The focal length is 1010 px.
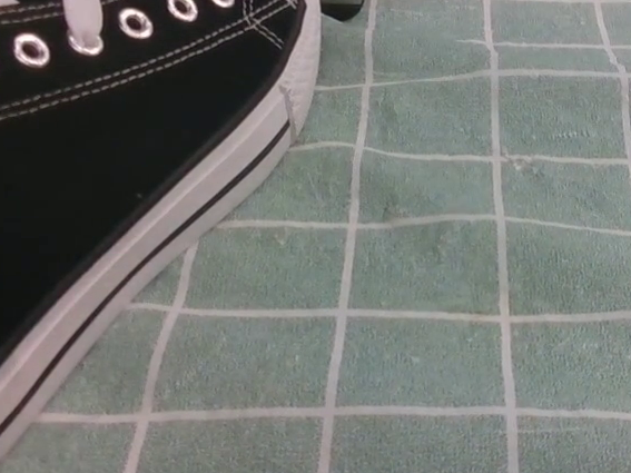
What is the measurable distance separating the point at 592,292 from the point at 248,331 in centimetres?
10.4

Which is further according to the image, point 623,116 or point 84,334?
point 623,116

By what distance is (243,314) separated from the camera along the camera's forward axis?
306mm

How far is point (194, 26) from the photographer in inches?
13.34

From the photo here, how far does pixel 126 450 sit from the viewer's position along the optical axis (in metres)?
0.271

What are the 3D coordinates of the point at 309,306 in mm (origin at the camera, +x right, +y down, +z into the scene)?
(-2, 21, 306)

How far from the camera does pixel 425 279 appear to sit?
0.311 meters

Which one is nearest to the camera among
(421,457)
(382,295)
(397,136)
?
(421,457)

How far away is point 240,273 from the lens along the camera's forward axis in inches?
12.57

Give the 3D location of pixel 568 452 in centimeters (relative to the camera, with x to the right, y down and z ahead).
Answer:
(6.5, 5.7, 25.6)

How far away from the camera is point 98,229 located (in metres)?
0.291

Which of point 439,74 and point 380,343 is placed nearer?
point 380,343

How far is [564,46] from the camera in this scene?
0.415 metres

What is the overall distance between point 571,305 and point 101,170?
0.140 m

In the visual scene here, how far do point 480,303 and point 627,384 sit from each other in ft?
0.170

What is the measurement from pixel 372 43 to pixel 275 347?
0.174m

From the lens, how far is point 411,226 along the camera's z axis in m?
0.331

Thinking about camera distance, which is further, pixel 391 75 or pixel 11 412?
pixel 391 75

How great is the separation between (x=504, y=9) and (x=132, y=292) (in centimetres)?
22.1

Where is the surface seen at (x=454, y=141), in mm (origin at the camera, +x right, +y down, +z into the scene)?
(50, -35, 367)

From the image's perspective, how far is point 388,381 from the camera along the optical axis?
0.920ft

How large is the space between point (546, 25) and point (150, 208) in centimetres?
20.8

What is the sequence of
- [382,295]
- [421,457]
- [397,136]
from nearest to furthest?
1. [421,457]
2. [382,295]
3. [397,136]
